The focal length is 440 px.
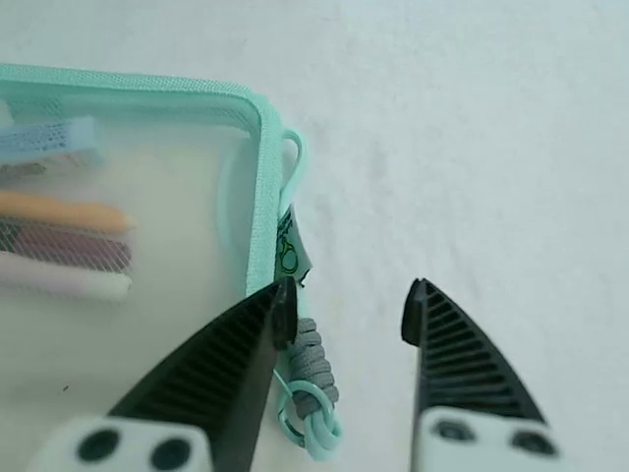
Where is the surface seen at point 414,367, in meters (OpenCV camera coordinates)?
(0.038, 0.056, 0.190)

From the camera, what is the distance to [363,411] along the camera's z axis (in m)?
0.180

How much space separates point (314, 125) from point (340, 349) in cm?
11.5

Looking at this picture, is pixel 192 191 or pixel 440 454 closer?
pixel 440 454

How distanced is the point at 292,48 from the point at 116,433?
222 mm

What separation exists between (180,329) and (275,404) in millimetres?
49

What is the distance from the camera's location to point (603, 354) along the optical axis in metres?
0.204

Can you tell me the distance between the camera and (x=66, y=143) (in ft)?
0.632

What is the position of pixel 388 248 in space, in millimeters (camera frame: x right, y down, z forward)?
(31, 6, 211)

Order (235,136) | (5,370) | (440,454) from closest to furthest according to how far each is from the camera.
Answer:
(440,454), (5,370), (235,136)

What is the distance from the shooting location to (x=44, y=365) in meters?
0.170

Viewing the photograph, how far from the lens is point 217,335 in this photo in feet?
0.353

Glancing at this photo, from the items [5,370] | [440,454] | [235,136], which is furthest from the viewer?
[235,136]

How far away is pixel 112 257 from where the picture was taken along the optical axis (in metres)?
0.188

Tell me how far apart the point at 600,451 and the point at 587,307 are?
63mm

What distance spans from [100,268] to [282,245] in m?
0.076

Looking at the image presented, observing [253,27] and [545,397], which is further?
[253,27]

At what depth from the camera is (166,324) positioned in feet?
0.597

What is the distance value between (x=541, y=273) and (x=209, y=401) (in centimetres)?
18.2

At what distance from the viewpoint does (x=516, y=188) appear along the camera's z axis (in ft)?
0.774

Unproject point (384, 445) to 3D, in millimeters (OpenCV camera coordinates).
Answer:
(24, 83, 177)

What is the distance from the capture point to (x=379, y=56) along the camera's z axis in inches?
10.18

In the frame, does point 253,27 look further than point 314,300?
Yes
